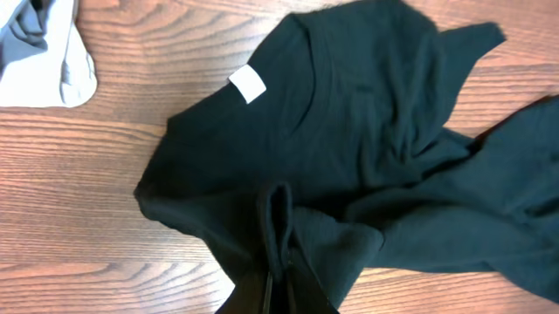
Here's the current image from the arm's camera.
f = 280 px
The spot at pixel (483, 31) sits 339 millimeters from the camera.
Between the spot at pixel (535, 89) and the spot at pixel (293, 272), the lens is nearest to the spot at pixel (293, 272).
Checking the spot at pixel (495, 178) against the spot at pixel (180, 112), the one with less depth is the spot at pixel (180, 112).
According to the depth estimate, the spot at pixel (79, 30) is 273 millimeters from the camera.
